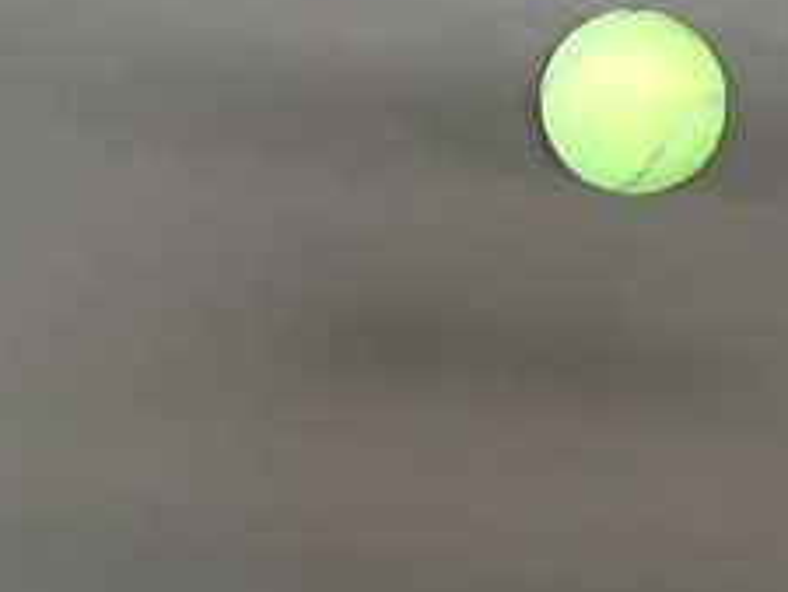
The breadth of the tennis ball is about 6.3 cm.
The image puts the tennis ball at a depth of 46.7 cm.
